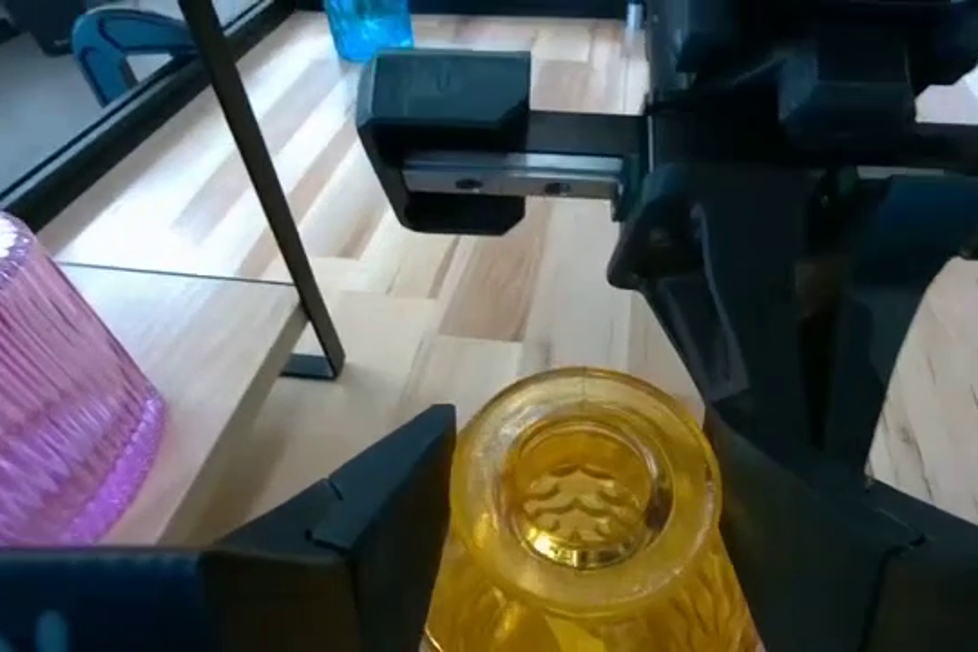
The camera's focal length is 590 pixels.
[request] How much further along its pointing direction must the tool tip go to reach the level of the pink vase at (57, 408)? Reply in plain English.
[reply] Projected onto the approach axis, the distance from the fingertips to the pink vase at (57, 408) comes to 26 millimetres.
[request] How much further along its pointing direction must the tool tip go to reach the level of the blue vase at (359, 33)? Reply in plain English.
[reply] Projected onto the approach axis, the distance from the fingertips to the blue vase at (359, 33) comes to 400 millimetres.
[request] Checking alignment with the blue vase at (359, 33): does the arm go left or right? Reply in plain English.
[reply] For alignment with the blue vase at (359, 33), the direction of travel is left.
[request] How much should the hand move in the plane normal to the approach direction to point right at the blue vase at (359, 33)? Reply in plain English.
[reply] The alignment correction needed for the blue vase at (359, 33) in the gripper's own frame is 146 millimetres to the left and 117 millimetres up.
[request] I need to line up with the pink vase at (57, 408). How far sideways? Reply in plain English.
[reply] Measured sideways from the fingers, the position of the pink vase at (57, 408) is 124 millimetres to the left.
